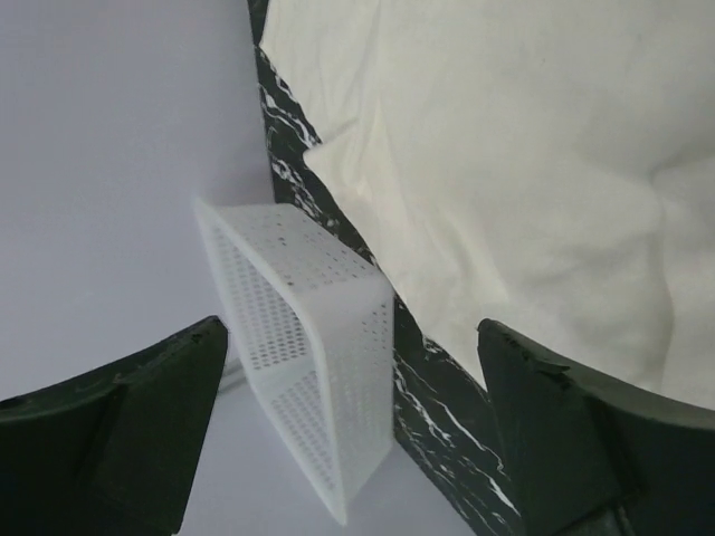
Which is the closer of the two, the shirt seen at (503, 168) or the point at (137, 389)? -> the point at (137, 389)
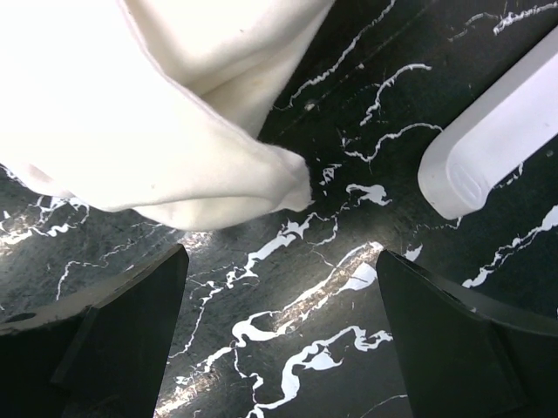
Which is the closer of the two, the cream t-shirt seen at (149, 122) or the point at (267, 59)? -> the cream t-shirt seen at (149, 122)
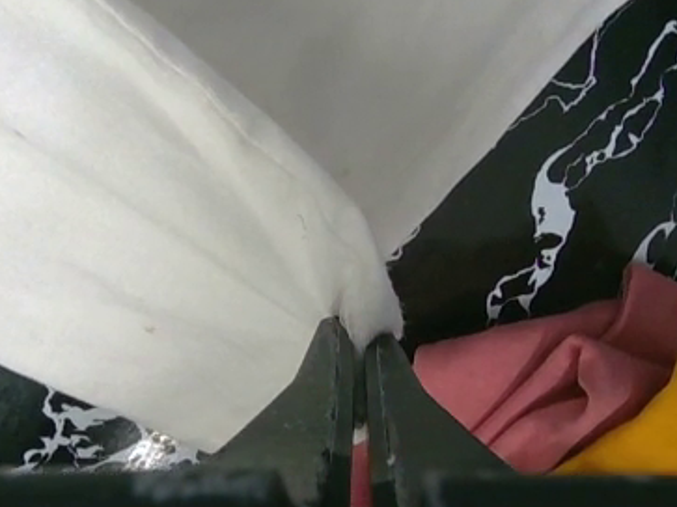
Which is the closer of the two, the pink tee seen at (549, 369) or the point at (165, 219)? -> the point at (165, 219)
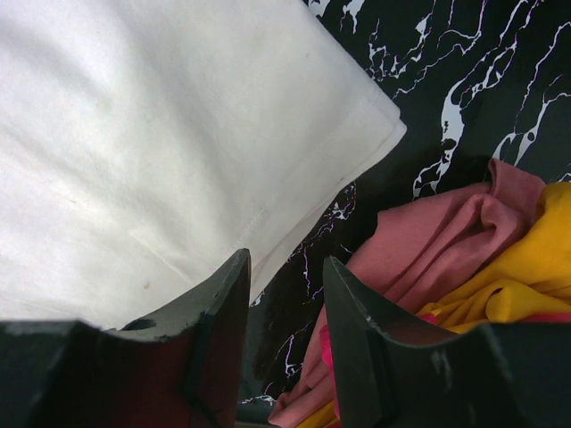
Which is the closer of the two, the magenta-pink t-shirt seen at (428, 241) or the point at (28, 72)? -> the point at (28, 72)
